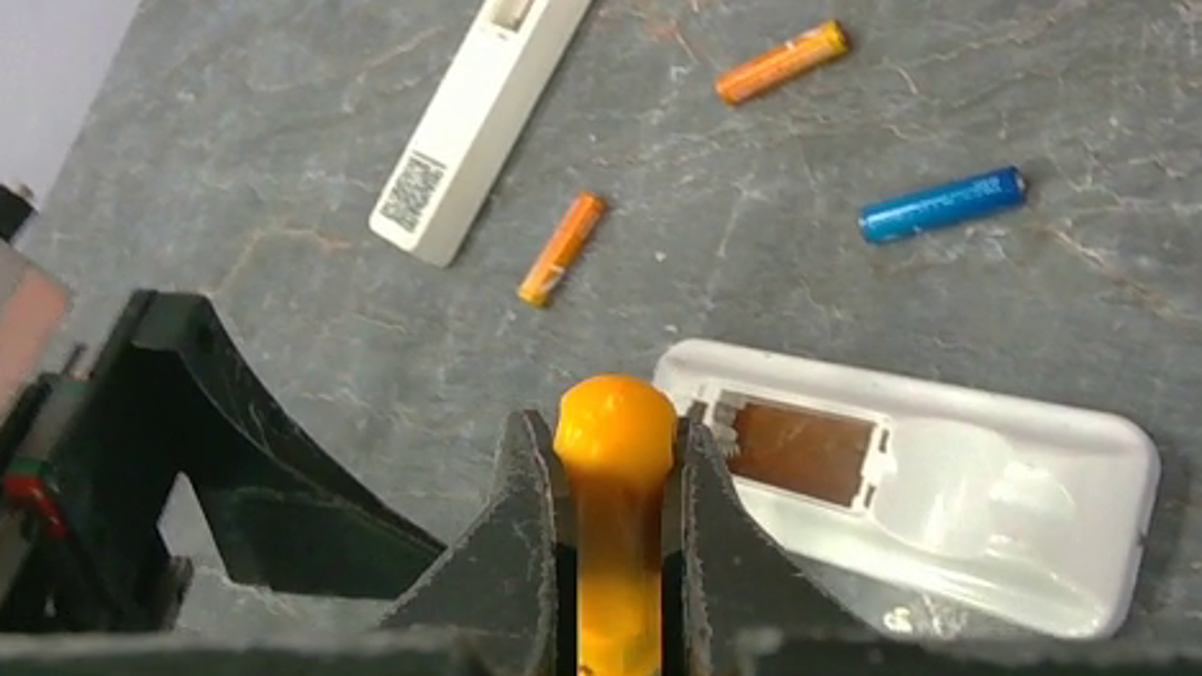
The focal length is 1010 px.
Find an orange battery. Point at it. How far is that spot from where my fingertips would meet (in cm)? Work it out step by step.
Where the fingertips would meet: pixel (623, 444), depth ≈ 14.9 cm
Orange battery: pixel (816, 44), depth ≈ 30.1 cm
Forward = object depth - fingertip depth = 30.1 - 14.9 = 15.2 cm
Right of the fingertips ≈ 5.6 cm
Down from the fingertips ≈ -10.1 cm
Straight-line distance = sqrt(forward^2 + right^2 + down^2) = sqrt(15.2^2 + 5.6^2 + (-10.1)^2) = 19.1 cm
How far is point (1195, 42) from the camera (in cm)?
24.3
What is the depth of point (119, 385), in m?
0.226
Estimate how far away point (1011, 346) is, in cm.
24.6
